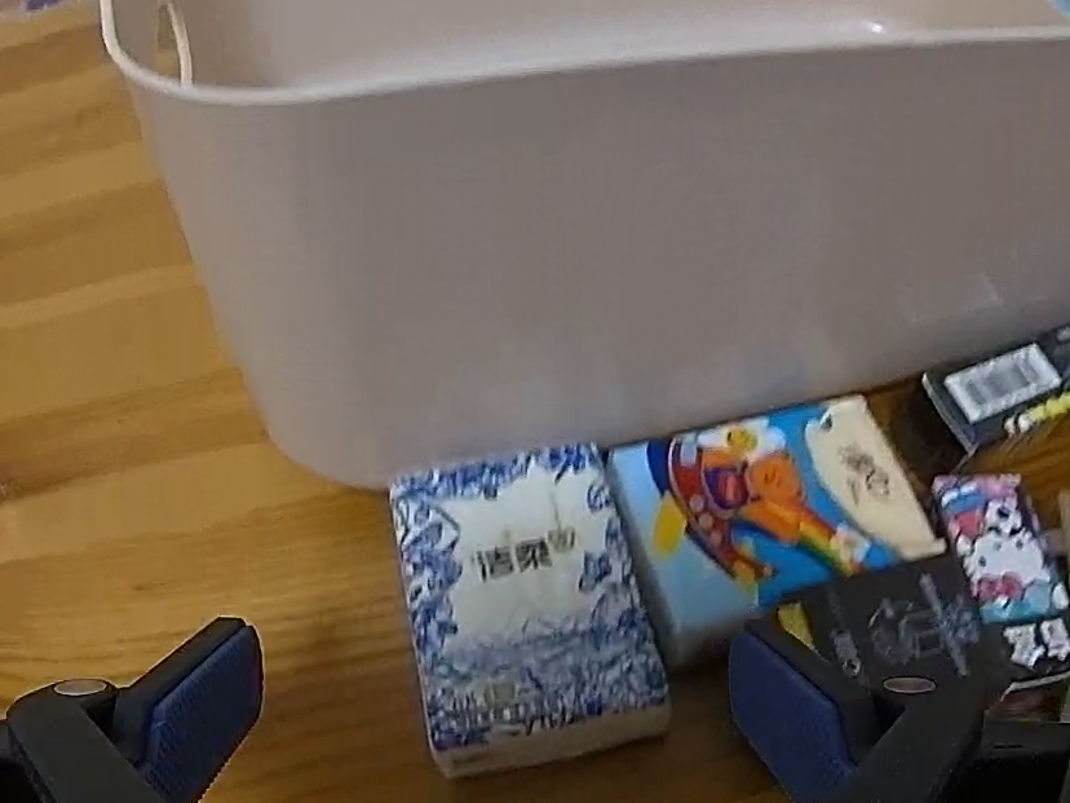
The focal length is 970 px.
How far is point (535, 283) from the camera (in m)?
0.169
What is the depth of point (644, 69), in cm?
13.5
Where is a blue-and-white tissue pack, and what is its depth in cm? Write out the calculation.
Pixel: (539, 663)
Edges: (412, 629), (637, 589)
Size in the image = sqrt((637 - 412)^2 + (629 - 589)^2) = 229 px
True size: about 4.5 cm
Depth = focal length * true size / size in the image = 970 * 4.5 / 229 = 19.1 cm
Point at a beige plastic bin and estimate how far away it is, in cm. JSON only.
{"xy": [626, 97], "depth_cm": 13.9}
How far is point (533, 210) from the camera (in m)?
0.154
